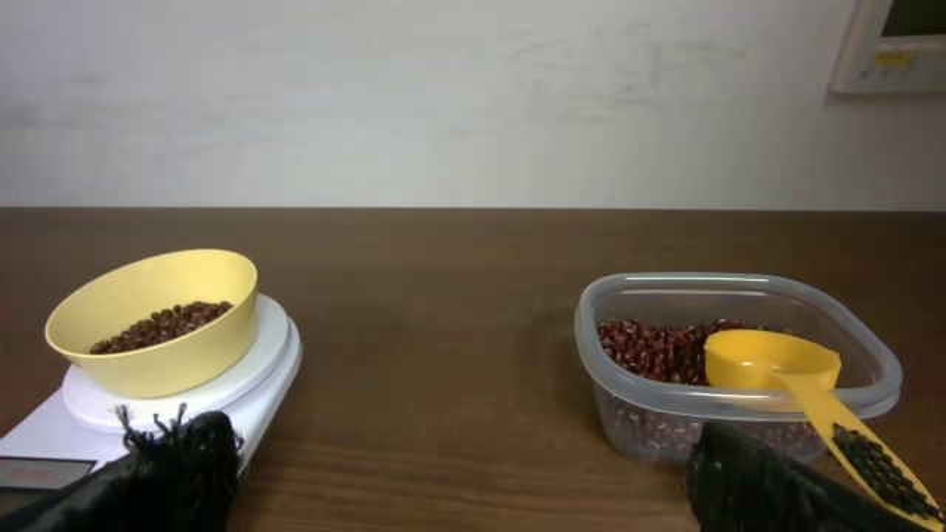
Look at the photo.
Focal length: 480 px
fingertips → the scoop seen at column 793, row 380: 21.5 cm.
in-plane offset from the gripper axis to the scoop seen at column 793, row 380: Right 16.0 cm, down 7.9 cm.
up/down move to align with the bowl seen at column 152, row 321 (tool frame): Down 10.9 cm.
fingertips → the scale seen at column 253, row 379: 26.1 cm.
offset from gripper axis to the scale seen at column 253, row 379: Left 14.1 cm, down 12.5 cm.
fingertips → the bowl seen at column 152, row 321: 33.9 cm.
